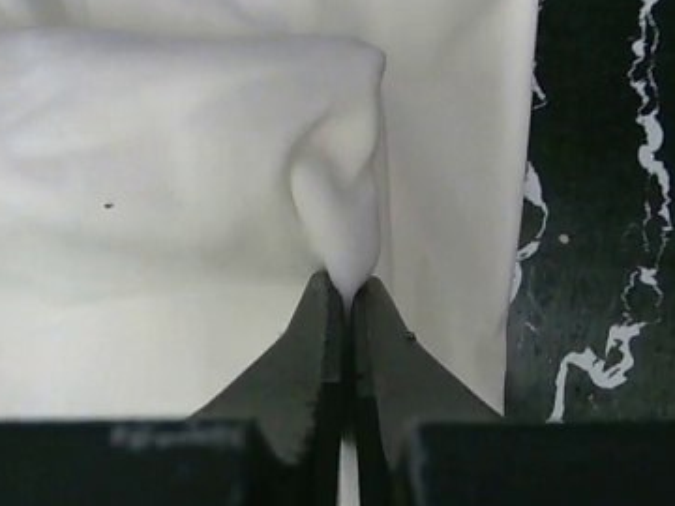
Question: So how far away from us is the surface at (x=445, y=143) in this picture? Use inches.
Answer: 8.3 in

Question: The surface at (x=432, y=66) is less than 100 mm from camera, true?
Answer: no

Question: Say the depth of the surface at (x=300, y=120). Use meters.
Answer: 0.168 m

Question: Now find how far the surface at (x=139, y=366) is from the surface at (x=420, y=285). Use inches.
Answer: 3.1 in

